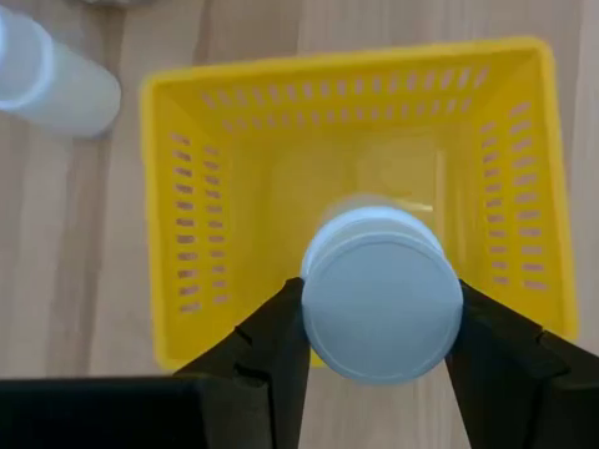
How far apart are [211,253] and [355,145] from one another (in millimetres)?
86

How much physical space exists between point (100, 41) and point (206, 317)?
0.520 feet

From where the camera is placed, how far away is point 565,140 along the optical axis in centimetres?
18.6

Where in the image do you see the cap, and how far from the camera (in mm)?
[383, 311], 82 mm

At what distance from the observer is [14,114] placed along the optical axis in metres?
0.180

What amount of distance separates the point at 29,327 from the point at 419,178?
8.48 inches

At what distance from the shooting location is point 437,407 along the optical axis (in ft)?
0.626

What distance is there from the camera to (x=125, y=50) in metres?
0.220

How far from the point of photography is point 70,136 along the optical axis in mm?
222

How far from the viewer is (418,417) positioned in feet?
0.630

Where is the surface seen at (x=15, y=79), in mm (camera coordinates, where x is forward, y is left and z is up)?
(162, 107, 55)

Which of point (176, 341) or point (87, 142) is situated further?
point (87, 142)

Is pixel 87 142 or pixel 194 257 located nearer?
pixel 194 257

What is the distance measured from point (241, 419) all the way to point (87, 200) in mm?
203

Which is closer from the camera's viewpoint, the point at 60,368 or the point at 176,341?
the point at 176,341

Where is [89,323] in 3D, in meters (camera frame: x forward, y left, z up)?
(0.217, 0.108, -0.051)

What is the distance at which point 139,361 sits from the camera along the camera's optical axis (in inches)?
8.38

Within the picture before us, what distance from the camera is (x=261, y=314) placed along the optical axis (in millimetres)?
82
